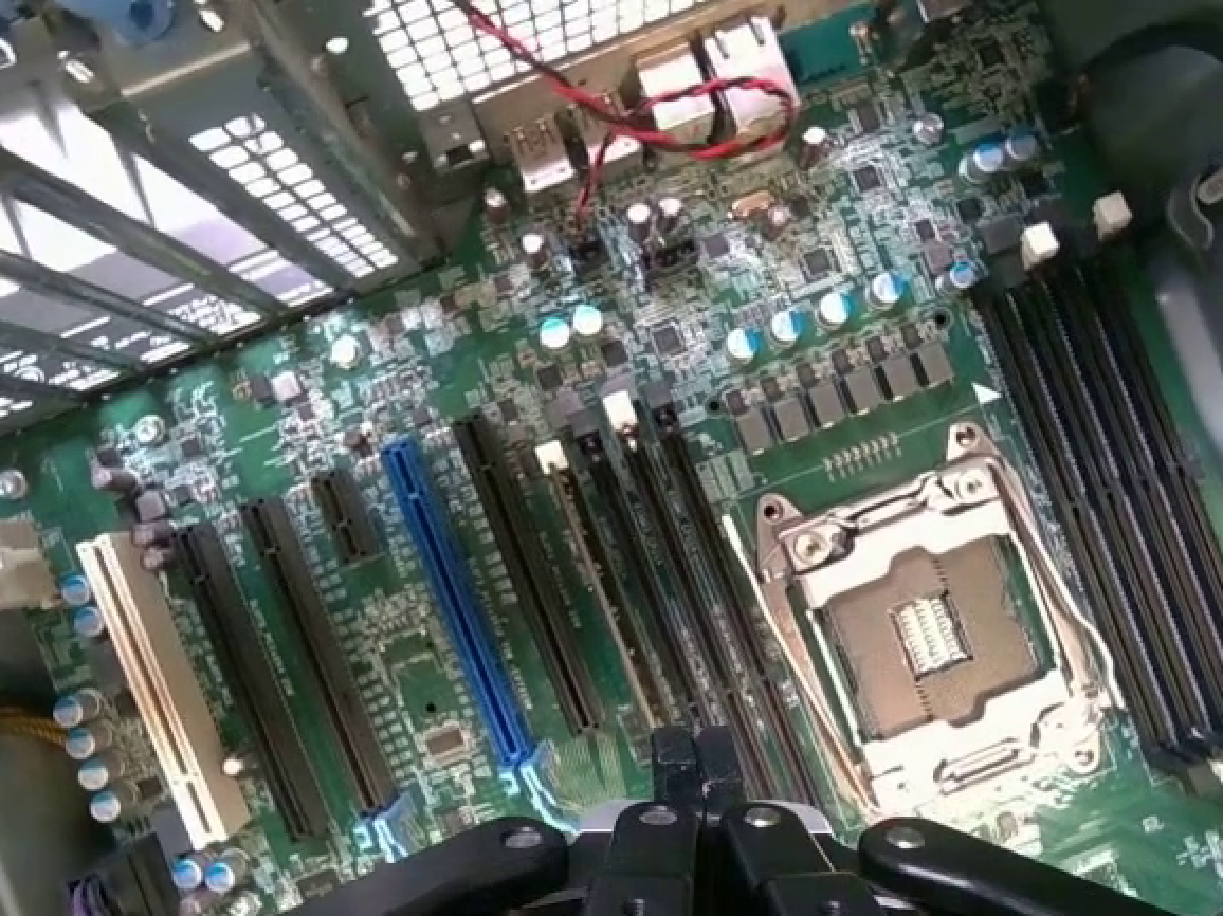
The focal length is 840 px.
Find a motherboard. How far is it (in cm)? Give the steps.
Position in the image: (805, 445)
Edge pixels: (96, 818), (1195, 415)
Size in the image = sqrt((1195 - 96)**2 + (818 - 415)**2) = 1171 px
True size ~ 31.6 cm
Depth = focal length * true size / size in the image = 840 * 31.6 / 1171 = 22.7 cm
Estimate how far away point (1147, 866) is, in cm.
22.7
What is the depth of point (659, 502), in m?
0.22
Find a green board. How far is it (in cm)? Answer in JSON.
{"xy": [443, 347], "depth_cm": 22.8}
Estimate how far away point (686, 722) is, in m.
0.23
